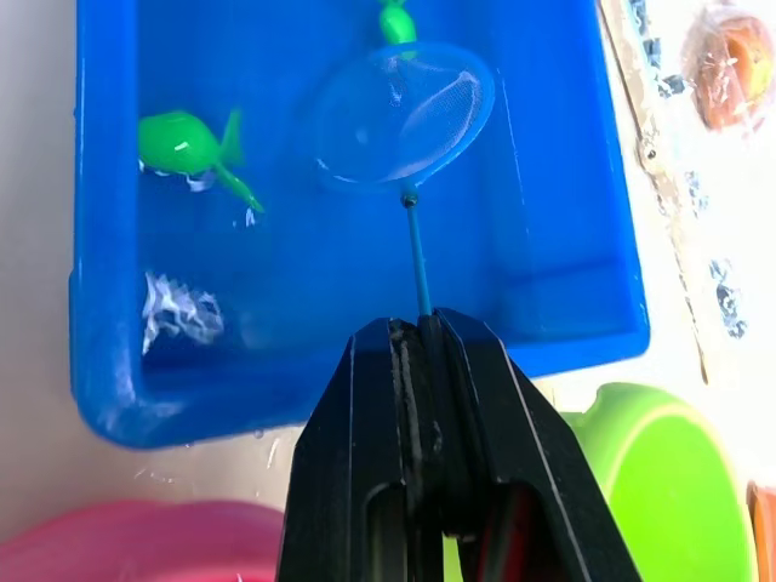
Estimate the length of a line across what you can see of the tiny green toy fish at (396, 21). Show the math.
Actual size ≈ 1.5 cm
Endpoints: (380, 24), (412, 19)
Apparent size = √((412 - 380)² + (24 - 19)²) = 32 px
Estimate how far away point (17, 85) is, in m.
0.146
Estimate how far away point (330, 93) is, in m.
0.183
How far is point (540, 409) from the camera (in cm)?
6.4
